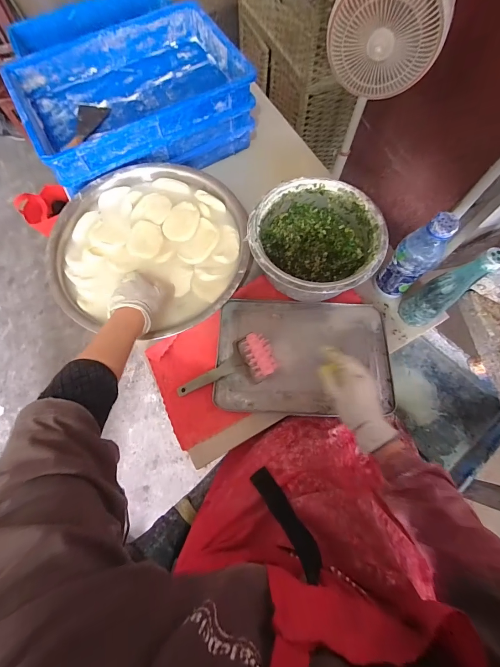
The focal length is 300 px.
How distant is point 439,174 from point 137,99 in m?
0.985

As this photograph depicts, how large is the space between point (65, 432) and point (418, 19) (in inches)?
38.17

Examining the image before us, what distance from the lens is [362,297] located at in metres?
0.671

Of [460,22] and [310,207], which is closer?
[310,207]

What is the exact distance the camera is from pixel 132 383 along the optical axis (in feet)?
4.396

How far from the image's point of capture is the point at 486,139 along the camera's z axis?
0.862 metres

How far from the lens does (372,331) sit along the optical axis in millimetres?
620

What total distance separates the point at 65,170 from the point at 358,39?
0.701 meters

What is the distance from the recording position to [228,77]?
2.291ft

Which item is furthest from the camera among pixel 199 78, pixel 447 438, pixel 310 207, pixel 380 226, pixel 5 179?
pixel 5 179

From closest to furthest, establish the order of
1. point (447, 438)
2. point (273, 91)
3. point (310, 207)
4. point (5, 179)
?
point (310, 207)
point (447, 438)
point (273, 91)
point (5, 179)

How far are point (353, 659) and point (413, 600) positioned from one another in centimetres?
24.4

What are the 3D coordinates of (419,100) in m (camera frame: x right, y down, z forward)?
(0.592, -0.811, 1.043)

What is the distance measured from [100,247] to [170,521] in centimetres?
53.9

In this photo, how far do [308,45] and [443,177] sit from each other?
616mm

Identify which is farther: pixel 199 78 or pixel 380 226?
pixel 199 78

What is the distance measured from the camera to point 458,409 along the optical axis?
2.815 ft

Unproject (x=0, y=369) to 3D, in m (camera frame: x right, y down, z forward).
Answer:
(-1.092, 0.159, 1.310)

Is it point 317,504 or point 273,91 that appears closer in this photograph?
point 317,504

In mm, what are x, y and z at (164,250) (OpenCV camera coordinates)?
(-168, -162, 586)

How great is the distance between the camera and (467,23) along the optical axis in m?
0.857

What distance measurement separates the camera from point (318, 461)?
1.701 ft

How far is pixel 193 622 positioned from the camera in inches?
7.85
